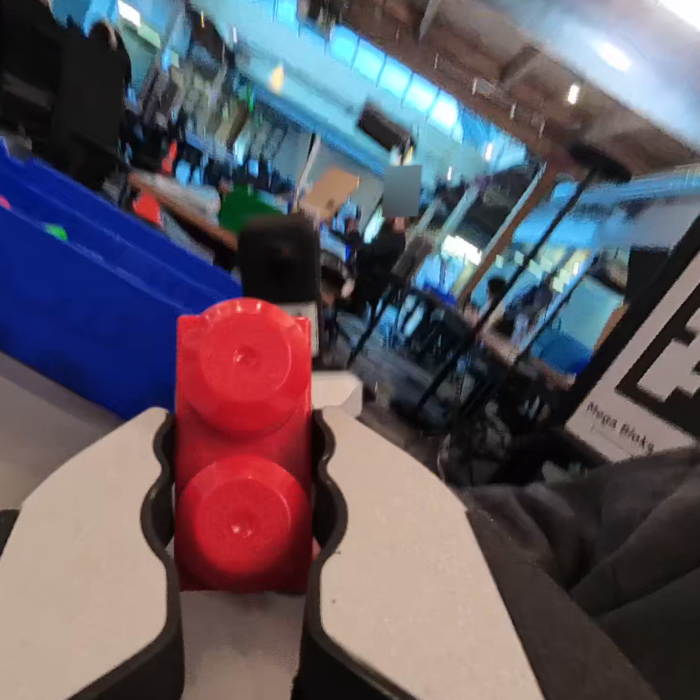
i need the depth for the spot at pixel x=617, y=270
2.92 meters
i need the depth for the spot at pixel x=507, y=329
4.47 meters
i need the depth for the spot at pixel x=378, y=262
4.19 meters
